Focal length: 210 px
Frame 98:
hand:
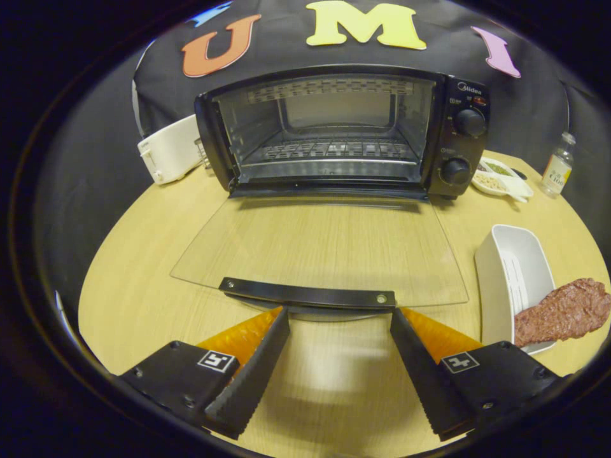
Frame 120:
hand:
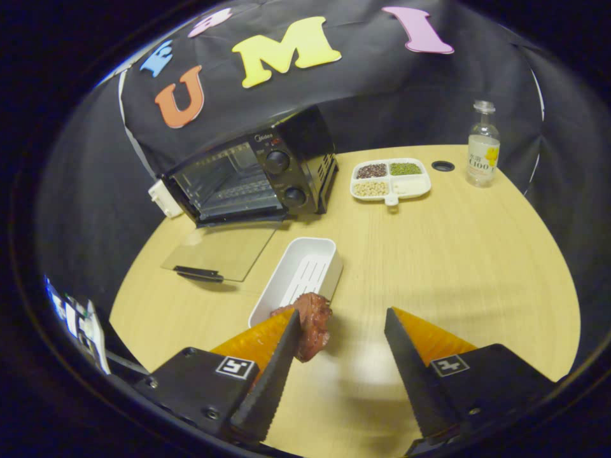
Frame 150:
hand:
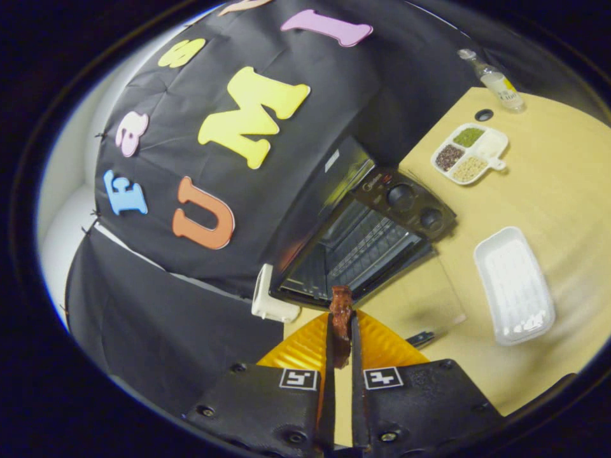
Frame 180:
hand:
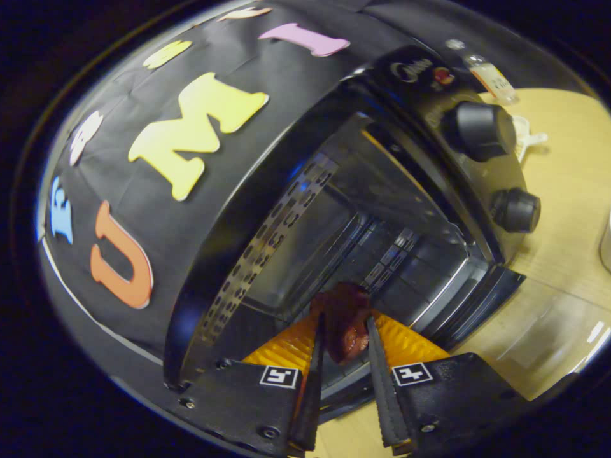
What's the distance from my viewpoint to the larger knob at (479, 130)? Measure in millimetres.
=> 53
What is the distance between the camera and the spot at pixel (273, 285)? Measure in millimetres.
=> 317
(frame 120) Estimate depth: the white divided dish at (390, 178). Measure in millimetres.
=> 375
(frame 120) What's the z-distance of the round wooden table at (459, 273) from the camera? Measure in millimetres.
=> 194
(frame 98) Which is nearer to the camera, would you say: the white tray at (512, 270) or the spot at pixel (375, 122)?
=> white tray at (512, 270)
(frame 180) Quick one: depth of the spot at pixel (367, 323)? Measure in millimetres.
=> 108
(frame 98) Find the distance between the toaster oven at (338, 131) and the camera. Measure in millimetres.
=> 373
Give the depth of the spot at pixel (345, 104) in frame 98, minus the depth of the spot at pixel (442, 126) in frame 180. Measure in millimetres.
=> 280
